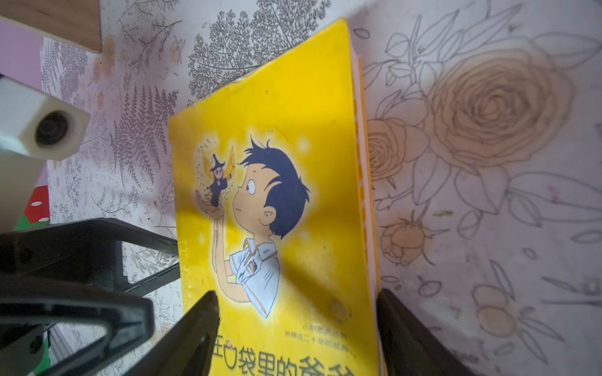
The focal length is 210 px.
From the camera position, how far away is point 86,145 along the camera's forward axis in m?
0.315

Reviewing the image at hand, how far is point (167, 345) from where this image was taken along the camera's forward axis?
0.065m

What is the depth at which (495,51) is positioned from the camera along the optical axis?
0.247 feet

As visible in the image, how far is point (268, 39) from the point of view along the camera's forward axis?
128 millimetres

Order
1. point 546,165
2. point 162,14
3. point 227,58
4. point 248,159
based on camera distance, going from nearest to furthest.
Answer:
point 546,165, point 248,159, point 227,58, point 162,14

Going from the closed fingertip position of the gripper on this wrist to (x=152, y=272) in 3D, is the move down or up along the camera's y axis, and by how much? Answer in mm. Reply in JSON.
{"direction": "down", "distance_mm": 36}

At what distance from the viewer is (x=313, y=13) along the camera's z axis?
4.39 inches

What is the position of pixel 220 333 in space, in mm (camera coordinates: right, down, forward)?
(-47, 84, 128)

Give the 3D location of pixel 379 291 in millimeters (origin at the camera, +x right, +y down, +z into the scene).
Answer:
(39, 47, 99)

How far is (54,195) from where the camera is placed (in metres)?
0.439

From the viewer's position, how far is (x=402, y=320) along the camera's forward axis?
75 millimetres

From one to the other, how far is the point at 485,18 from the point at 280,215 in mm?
108

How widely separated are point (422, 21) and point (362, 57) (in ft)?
0.083

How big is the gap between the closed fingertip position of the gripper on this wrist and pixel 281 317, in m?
0.018

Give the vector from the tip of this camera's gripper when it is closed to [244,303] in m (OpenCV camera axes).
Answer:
(-0.030, 0.012, 0.023)

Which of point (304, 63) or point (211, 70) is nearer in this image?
point (304, 63)

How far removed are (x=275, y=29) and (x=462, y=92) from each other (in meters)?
0.103

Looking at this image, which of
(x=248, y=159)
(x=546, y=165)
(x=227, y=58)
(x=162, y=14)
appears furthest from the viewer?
(x=162, y=14)

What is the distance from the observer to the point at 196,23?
16.4cm

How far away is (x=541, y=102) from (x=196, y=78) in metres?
0.195

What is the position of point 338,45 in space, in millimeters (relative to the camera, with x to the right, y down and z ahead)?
(17, -53, 87)

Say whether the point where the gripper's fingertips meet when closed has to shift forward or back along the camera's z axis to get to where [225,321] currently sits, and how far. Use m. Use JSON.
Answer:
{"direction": "forward", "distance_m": 0.031}

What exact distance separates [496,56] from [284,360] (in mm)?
150

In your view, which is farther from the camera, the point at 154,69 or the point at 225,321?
the point at 154,69

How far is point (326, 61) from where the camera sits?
0.089 m

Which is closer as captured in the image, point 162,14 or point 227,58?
point 227,58

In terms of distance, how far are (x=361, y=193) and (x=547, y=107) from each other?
0.211 ft
